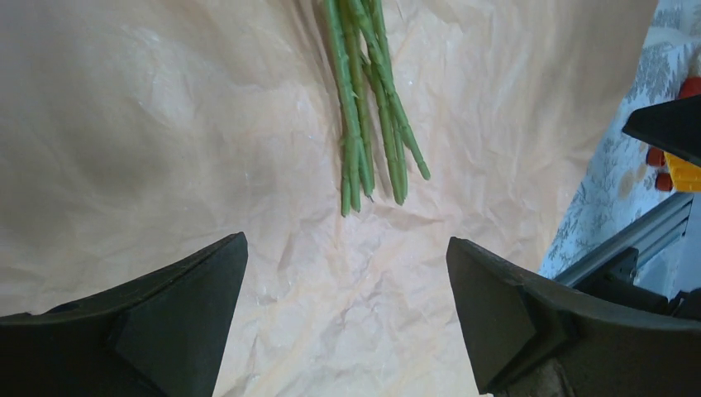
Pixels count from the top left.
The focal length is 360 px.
(1) From the wrist camera view, how far is the paper at 169,102 from the fingertips?
[A] 1.9 inches [B] 3.7 inches
Solution: B
